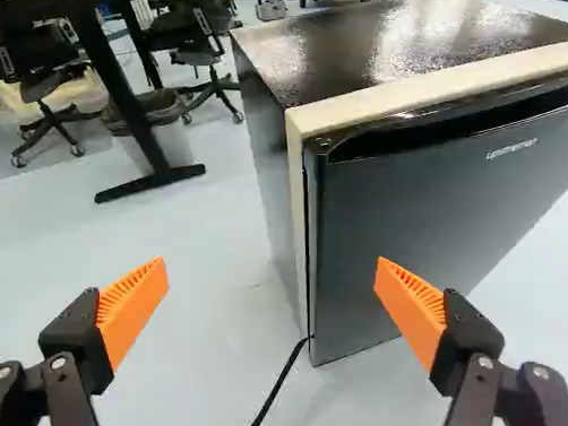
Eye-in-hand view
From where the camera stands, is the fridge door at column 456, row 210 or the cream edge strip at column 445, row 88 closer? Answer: The cream edge strip, by the look of it.
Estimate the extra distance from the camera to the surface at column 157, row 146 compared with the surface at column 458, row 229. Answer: Roughly 801 millimetres farther from the camera.
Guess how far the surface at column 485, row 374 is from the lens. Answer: 105 millimetres, roughly.
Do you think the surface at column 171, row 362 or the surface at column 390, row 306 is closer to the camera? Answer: the surface at column 390, row 306
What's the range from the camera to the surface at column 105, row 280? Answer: Maybe 1061 millimetres.
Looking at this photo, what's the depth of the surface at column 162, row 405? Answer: Close to 787 millimetres.
